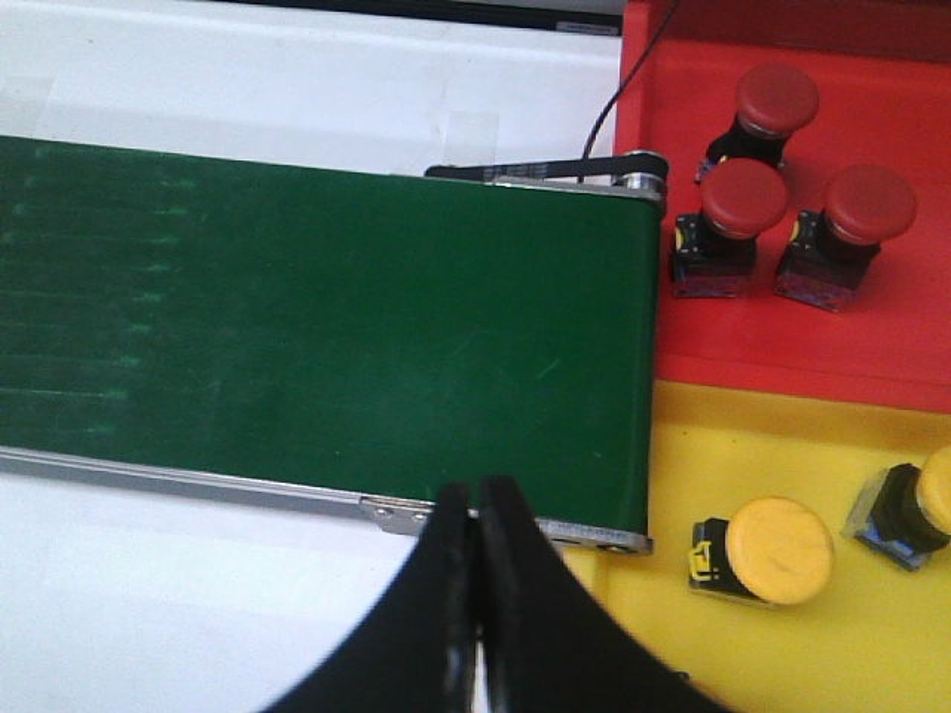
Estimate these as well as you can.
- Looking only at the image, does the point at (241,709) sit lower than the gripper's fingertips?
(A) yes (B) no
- (A) yes
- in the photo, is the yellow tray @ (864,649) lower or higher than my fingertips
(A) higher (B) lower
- (B) lower
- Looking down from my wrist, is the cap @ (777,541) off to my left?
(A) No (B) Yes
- (A) No
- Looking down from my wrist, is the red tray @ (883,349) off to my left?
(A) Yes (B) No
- (B) No
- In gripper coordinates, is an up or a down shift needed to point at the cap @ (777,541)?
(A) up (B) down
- (B) down
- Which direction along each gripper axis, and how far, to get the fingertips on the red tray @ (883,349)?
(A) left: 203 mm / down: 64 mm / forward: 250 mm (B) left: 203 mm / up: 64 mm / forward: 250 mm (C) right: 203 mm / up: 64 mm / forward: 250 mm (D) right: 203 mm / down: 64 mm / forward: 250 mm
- (D) right: 203 mm / down: 64 mm / forward: 250 mm
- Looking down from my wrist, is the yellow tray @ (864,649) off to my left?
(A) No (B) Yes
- (A) No
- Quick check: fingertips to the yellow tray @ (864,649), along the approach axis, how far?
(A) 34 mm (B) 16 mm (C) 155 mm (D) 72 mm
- (C) 155 mm
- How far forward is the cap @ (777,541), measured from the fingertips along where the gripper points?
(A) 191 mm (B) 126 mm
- (B) 126 mm
